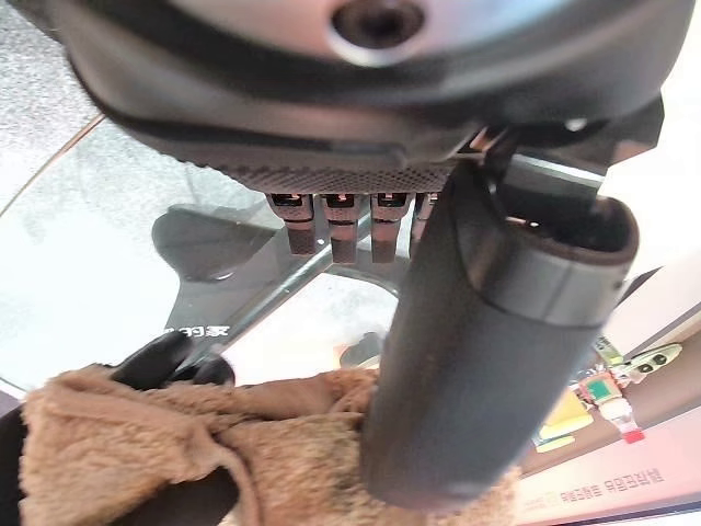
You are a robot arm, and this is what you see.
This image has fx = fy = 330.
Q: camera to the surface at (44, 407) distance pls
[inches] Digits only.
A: 4.0
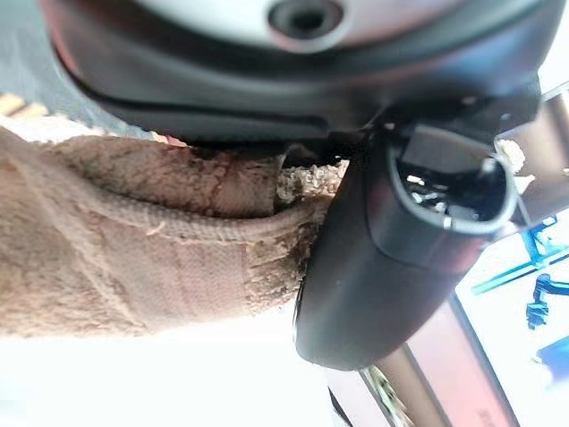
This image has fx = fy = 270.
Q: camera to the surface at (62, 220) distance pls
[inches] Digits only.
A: 3.0
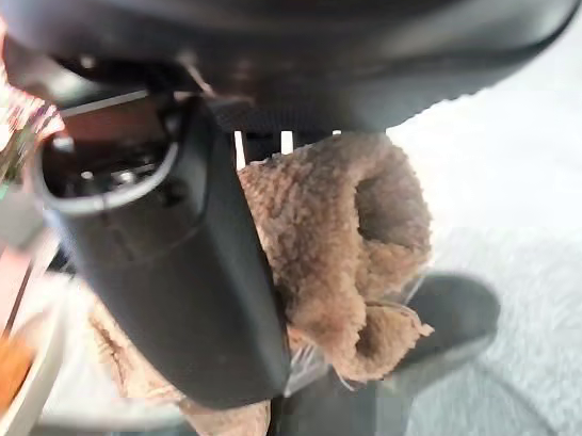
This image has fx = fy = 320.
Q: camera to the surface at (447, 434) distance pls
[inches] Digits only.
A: 5.8
